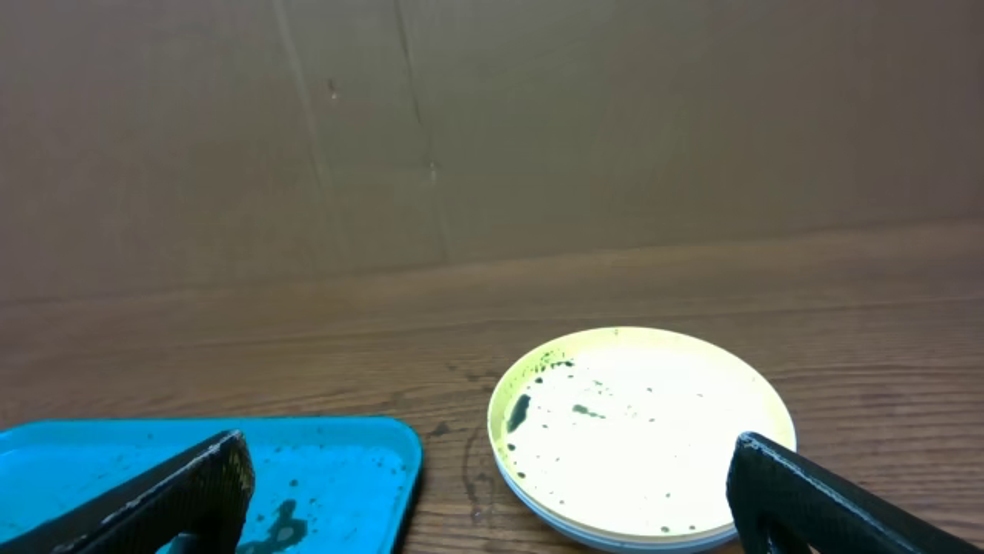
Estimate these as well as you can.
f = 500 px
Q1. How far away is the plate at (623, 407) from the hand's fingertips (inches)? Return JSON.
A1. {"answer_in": 10.7}

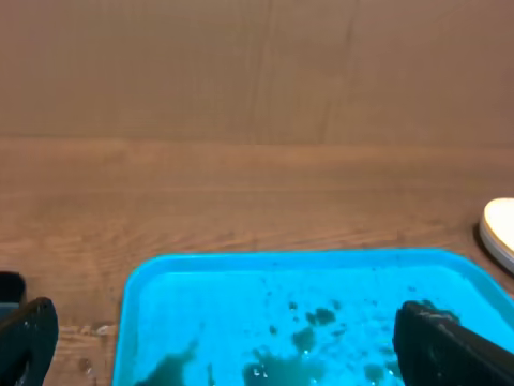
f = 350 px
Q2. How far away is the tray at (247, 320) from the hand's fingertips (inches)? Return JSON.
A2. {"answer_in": 10.3}

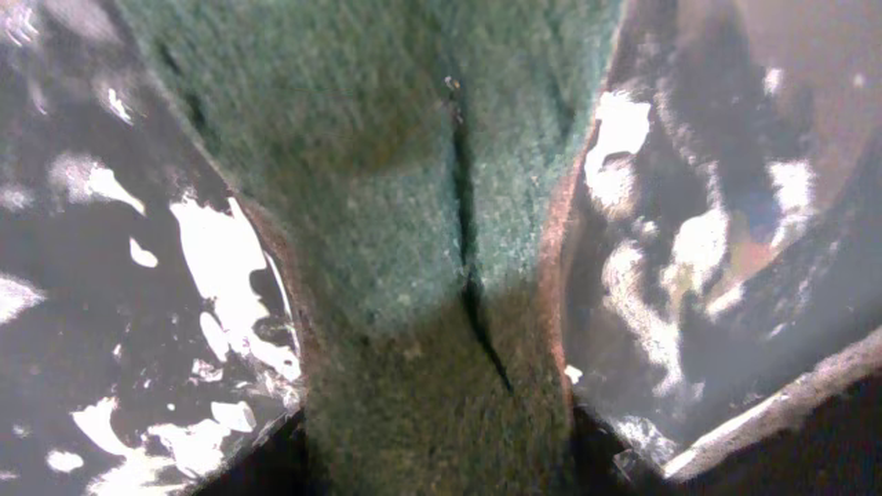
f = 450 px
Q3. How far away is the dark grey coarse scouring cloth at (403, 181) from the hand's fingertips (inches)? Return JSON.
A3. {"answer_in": 2.1}

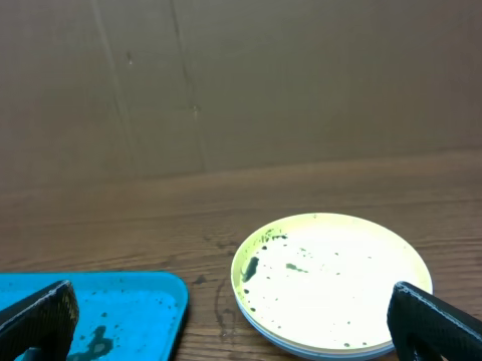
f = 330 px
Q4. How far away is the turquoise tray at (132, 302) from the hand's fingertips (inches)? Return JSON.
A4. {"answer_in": 11.7}

